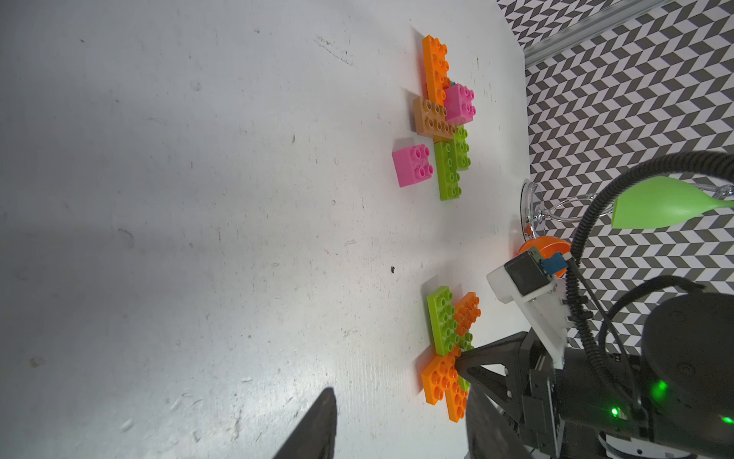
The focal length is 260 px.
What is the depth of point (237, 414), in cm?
14.2
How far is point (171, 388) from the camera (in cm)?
12.1
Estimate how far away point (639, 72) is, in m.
0.573
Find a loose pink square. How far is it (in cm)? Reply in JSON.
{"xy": [411, 165], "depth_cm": 24.3}
